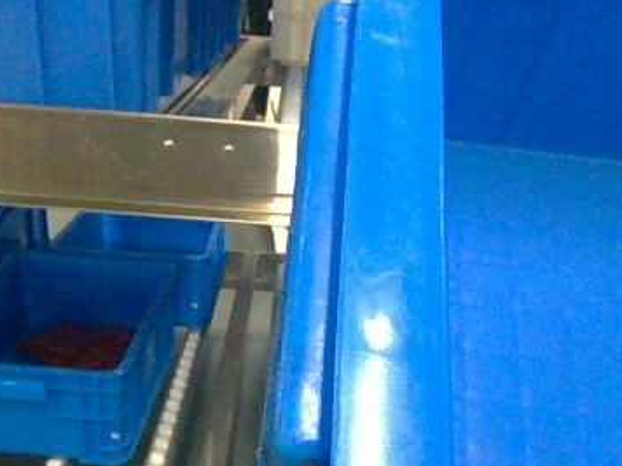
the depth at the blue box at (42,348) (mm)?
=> 1306 mm
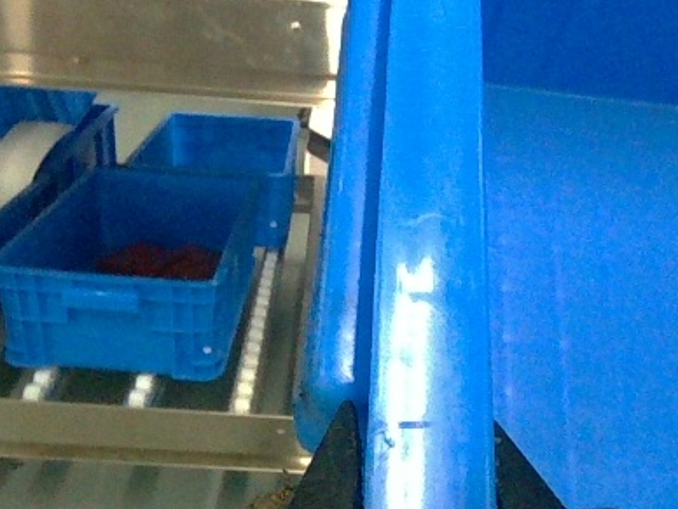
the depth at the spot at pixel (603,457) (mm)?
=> 239 mm
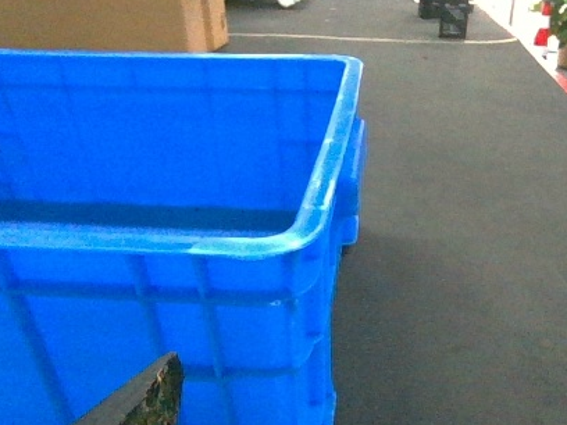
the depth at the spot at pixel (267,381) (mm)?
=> 280 mm
